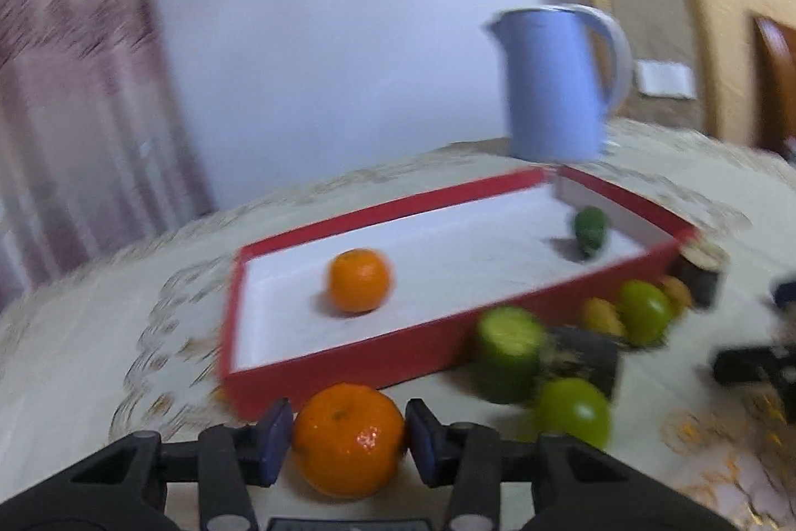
<question>Could you tell me the width of the orange at (348, 439), in cm? Format: JSON</question>
<answer>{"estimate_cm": 3.7}</answer>
<question>Which is nearest the camera out of the green fruit at (573, 406) and the blue kettle? Format: JSON</question>
<answer>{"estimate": "green fruit"}</answer>
<question>Tell me the distance between the camera and the red tray. (in cm) Format: JSON</question>
<answer>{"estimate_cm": 31.8}</answer>
